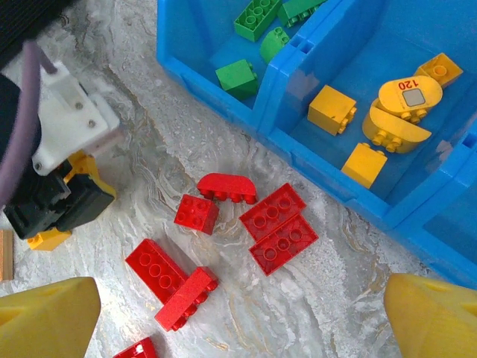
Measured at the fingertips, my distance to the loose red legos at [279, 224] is 8in.
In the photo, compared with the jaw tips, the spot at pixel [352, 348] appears lower.
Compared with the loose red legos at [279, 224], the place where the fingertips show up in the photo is lower.
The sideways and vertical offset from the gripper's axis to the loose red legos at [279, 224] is 2in right and 4in down.
